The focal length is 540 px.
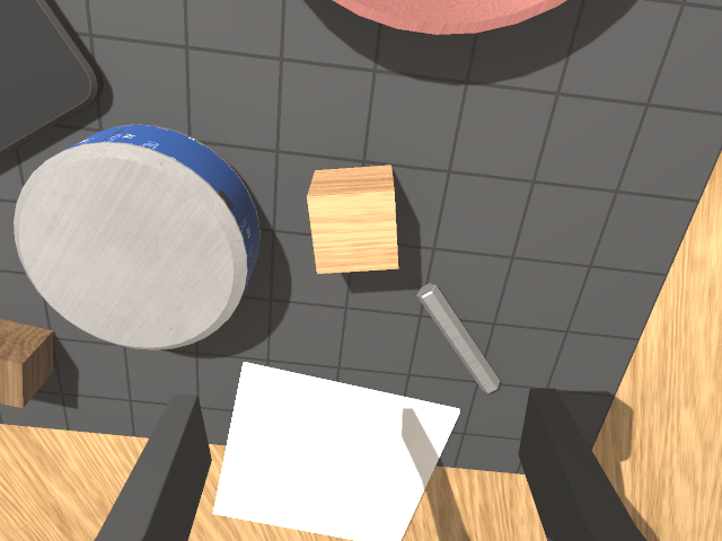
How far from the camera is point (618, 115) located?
0.203 metres

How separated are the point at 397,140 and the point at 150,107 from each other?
0.095 meters

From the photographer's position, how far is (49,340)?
0.252m

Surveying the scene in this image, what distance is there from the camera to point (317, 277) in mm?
238

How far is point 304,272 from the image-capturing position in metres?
0.237

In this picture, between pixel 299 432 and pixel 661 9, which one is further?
pixel 299 432

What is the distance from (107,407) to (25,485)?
0.277 feet

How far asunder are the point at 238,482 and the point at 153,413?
61 mm

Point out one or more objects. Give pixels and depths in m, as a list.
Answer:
- can (139, 237): 0.192 m
- tile (328, 455): 0.285 m
- block (24, 361): 0.233 m
- cube (353, 219): 0.192 m

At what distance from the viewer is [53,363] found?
0.862 feet

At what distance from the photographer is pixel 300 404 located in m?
0.269

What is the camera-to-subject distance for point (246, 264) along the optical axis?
0.658 feet

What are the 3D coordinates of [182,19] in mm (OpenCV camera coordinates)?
(-63, -89, 191)

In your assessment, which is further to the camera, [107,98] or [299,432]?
[299,432]

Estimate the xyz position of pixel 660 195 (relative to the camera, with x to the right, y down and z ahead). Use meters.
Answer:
(0.121, -0.030, 0.218)

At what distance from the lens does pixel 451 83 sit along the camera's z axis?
19.9cm

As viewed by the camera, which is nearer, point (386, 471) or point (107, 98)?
point (107, 98)

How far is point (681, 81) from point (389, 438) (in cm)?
20.4
